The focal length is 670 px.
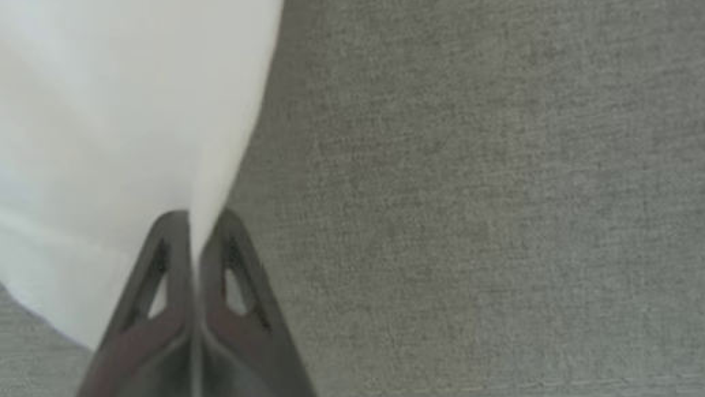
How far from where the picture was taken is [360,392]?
7.10 inches

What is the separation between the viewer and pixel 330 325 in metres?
0.173

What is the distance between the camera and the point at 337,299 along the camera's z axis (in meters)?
0.170

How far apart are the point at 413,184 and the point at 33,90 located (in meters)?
0.089

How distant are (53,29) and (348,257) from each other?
0.086 m

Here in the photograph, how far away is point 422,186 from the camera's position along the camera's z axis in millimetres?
162

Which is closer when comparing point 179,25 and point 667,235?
point 179,25

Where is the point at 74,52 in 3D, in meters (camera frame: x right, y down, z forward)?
(-0.058, -0.031, 0.134)

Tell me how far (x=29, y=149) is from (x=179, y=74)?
0.037m

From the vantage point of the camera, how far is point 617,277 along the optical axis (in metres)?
0.168

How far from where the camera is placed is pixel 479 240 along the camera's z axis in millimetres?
166

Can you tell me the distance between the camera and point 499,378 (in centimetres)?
17.7

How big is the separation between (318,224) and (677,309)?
3.32 inches

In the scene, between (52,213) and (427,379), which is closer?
(52,213)

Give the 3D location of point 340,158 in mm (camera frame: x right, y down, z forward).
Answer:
(-3, -9, 161)

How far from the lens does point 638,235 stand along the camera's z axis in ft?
0.540

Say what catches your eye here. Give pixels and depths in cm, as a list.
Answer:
- white sleeve [56,22]: 13.3 cm
